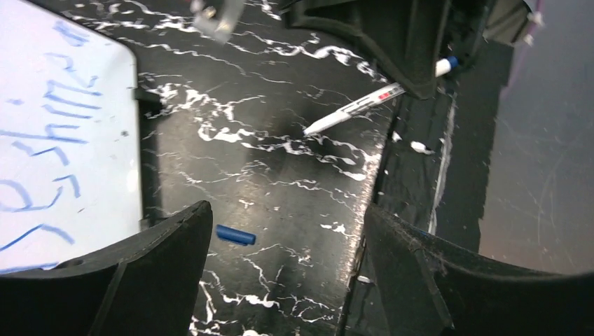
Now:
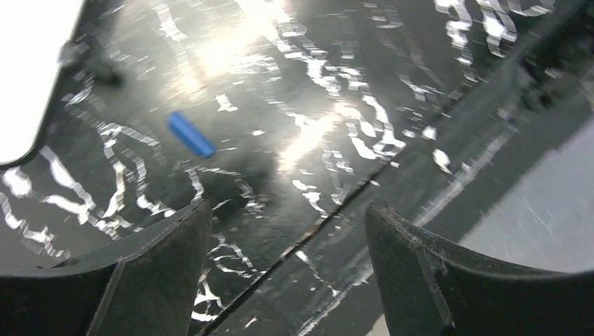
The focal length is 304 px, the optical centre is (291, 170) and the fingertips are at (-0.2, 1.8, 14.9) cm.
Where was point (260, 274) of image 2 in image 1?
[340, 310]
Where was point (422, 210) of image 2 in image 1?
[433, 190]
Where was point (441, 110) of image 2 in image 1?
[392, 117]
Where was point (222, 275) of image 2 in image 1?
[311, 326]
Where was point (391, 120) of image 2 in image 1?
[359, 145]
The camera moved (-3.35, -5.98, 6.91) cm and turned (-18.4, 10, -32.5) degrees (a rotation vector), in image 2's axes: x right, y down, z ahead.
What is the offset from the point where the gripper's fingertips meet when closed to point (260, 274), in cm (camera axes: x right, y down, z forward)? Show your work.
Same point in image 1: (340, 310)
Lens distortion: small
Corrected for the turn = (340, 310) rotated by (18.4, -10, 32.5) degrees = (237, 198)
Parallax in y = 198 - 274 = -76 px
Pixels from centre = 198 - 170 = 28 px
Depth = (focal length * move down - pixels from centre * move ahead) / parallax = (304 * (-5.98) - 28 * 6.91) / (-76) = (-1817.92 - 193.48) / (-76) = -2011.4 / (-76) = 26.5 cm
Right of the camera = (x - centre x) * depth / focal length = (260 - 291) * 26.5 / 304 = -2.7 cm
Down from the camera = (y - centre y) * depth / focal length = (274 - 170) * 26.5 / 304 = 9.1 cm
From the fingertips = (right, down, depth) - fingertips = (-2.7, 9.1, 26.5) - (-0.2, 1.8, 14.9) = (-2.5, 7.3, 11.6) cm
Between the fingers? no
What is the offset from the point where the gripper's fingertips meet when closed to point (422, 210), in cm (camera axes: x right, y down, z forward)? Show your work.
Same point in image 1: (433, 190)
Lens distortion: small
Corrected for the turn = (433, 190) rotated by (18.4, -10, 32.5) degrees = (370, 153)
Parallax in y = 153 - 210 = -57 px
Pixels from centre = 153 - 170 = -17 px
Depth = (focal length * move down - pixels from centre * move ahead) / parallax = (304 * (-5.98) - (-17) * 6.91) / (-57) = (-1817.92 - (-117.47)) / (-57) = -1700.45 / (-57) = 29.8 cm
Right of the camera = (x - centre x) * depth / focal length = (422 - 291) * 29.8 / 304 = 12.8 cm
Down from the camera = (y - centre y) * depth / focal length = (210 - 170) * 29.8 / 304 = 3.9 cm
From the fingertips = (right, down, depth) - fingertips = (12.8, 3.9, 29.8) - (-0.2, 1.8, 14.9) = (13.0, 2.1, 14.9) cm
Between the fingers? no
